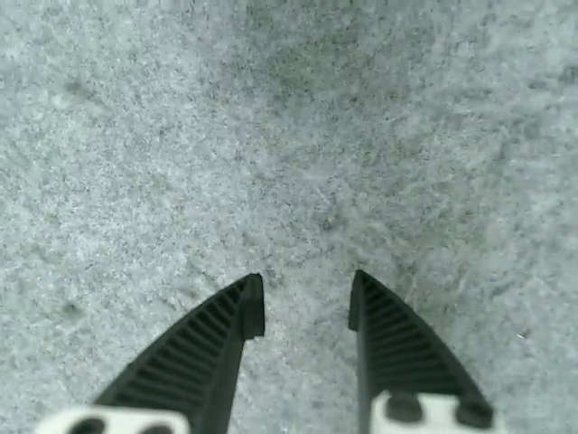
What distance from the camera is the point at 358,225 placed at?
0.199 meters

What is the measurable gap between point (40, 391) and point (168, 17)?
0.210 m

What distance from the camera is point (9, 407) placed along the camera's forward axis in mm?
233

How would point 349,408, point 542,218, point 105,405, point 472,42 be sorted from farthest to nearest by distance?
point 349,408, point 542,218, point 472,42, point 105,405

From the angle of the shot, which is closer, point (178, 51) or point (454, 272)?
point (178, 51)

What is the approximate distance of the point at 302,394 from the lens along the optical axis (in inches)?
8.94

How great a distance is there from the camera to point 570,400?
0.738 feet

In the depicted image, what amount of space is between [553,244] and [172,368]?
0.627 ft

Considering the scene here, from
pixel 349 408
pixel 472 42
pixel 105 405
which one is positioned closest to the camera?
pixel 105 405

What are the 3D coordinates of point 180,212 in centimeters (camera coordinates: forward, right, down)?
(20.0, -5.3, -0.3)

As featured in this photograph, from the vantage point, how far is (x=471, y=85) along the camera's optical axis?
18.0cm

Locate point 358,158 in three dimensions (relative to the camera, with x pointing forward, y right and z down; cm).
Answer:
(19.0, 3.3, -2.8)

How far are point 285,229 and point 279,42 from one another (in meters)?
0.085

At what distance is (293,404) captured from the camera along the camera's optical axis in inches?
9.02

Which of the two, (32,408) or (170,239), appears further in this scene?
(32,408)

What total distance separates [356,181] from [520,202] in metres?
0.079

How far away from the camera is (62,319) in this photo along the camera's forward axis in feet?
0.711

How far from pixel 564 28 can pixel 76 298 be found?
0.262 meters

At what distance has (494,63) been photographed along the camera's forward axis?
177 millimetres

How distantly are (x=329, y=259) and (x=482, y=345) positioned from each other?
9.6 cm

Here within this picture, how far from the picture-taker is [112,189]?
197 mm

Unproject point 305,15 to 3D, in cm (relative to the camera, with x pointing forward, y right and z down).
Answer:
(17.4, 0.8, -8.6)

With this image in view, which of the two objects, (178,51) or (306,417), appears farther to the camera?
(306,417)
